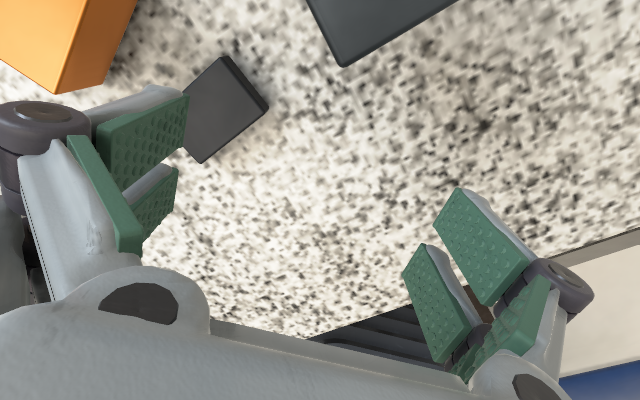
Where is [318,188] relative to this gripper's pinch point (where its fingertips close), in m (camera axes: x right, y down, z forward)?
(0.002, -0.009, 0.103)

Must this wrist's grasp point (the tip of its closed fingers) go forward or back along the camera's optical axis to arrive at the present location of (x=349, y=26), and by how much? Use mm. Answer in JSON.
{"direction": "back", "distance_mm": 48}

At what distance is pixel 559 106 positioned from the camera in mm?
195

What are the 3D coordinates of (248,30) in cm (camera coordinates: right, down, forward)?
(-4.2, -10.0, 18.5)

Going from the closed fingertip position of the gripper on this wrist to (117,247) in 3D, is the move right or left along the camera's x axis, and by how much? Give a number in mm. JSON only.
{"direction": "left", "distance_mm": 27}

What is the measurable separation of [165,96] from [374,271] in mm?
214

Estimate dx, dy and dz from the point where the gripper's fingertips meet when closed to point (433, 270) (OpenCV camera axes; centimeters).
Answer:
(4.9, 2.8, -0.2)

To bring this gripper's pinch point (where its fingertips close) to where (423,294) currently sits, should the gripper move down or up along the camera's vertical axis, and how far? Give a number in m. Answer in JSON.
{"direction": "down", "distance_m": 0.038}

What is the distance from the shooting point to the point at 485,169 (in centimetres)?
21.8

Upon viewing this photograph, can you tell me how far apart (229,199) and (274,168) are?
45mm

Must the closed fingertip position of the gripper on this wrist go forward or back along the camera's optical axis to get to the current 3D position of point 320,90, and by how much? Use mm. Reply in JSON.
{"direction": "forward", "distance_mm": 70}

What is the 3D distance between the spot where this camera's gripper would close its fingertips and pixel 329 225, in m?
0.120

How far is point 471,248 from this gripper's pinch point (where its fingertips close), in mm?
62

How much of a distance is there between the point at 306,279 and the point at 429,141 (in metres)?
0.153

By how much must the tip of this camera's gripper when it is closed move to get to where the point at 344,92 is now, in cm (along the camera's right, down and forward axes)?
(1.9, -6.8, 7.0)

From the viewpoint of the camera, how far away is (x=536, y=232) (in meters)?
0.239

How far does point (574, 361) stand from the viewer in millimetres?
674

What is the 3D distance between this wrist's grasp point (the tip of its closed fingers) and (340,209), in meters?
0.112

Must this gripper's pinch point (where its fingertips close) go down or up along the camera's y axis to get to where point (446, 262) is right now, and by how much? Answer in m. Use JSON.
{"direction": "down", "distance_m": 0.026}

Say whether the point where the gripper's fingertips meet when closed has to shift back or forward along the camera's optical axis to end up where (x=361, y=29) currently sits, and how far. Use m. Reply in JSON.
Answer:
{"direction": "back", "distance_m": 0.048}
